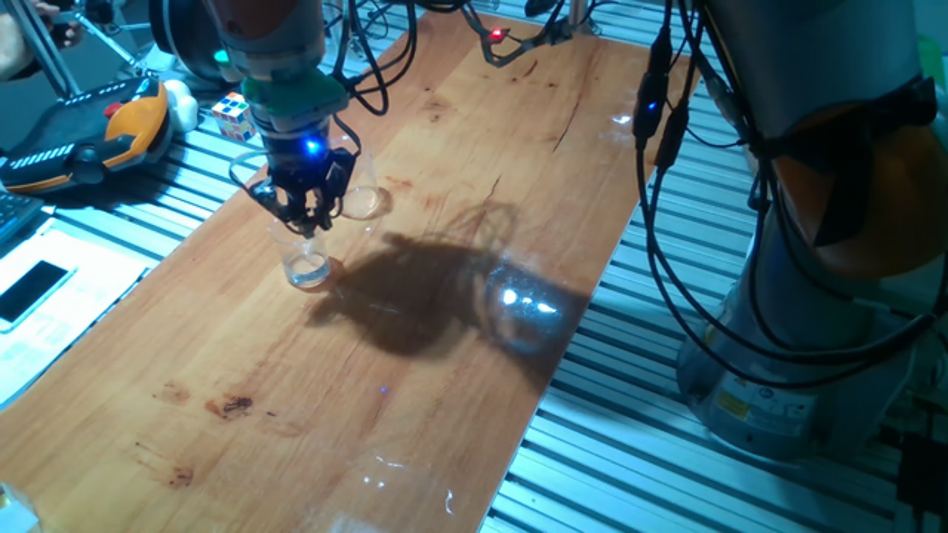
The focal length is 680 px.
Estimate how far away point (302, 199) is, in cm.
82.6
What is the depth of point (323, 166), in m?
0.823
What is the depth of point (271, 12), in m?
0.616
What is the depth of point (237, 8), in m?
0.609
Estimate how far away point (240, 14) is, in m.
0.614
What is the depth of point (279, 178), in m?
0.792
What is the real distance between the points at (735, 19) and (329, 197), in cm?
53.8
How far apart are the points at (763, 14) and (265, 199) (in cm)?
56.1
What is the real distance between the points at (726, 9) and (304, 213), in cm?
55.1
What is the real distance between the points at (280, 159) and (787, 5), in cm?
53.2
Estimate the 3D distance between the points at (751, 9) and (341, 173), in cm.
53.2
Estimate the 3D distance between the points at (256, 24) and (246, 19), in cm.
0.9
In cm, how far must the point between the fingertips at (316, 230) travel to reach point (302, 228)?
2.7
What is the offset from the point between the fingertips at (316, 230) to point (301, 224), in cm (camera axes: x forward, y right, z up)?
-3.1, -1.2, 0.6
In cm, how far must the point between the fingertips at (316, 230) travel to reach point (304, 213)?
4.9
